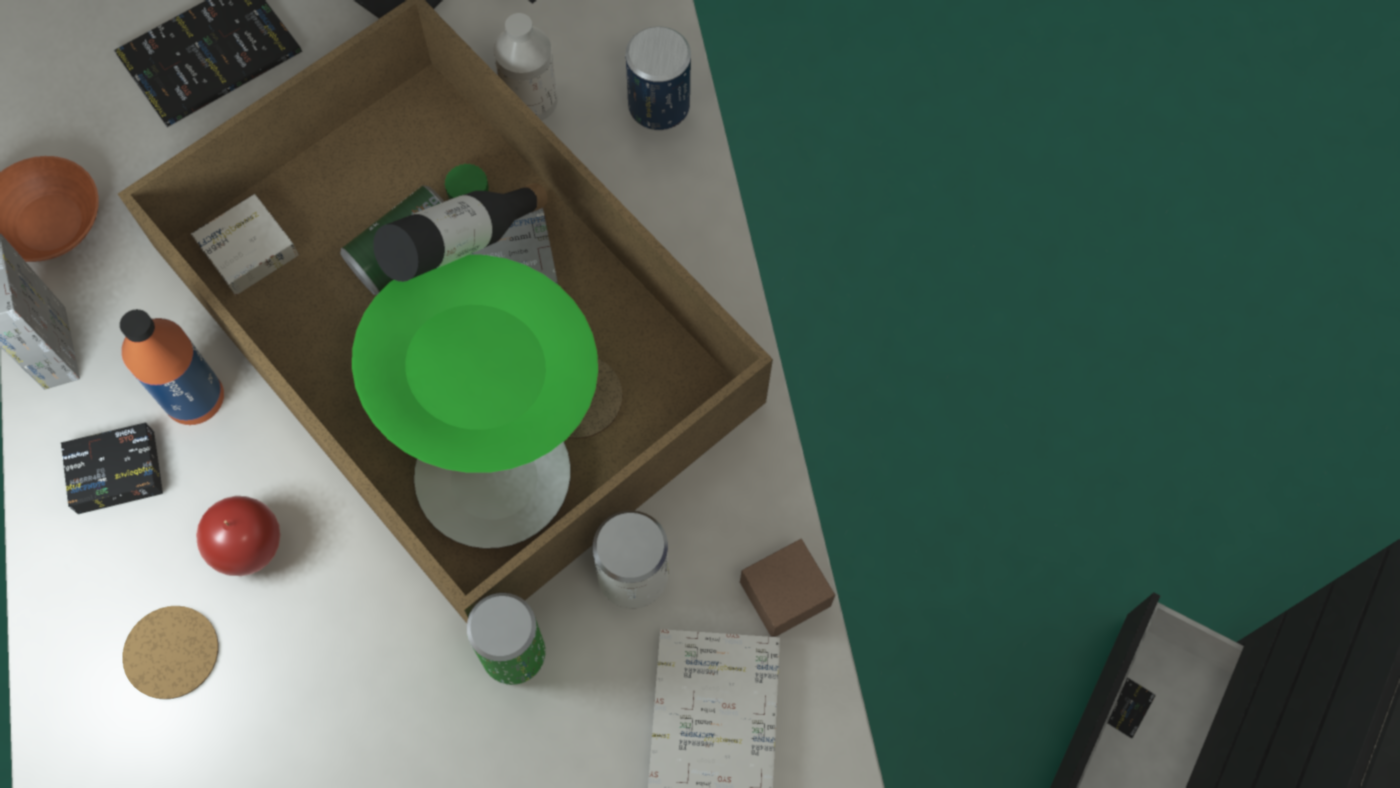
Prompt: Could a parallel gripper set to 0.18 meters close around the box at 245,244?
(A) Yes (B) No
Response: (A) Yes

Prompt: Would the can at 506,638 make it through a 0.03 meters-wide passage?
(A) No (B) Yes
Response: (A) No

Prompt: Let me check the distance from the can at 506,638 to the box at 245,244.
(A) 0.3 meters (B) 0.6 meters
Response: (B) 0.6 meters

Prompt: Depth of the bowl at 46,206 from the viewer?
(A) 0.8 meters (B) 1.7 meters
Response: (B) 1.7 meters

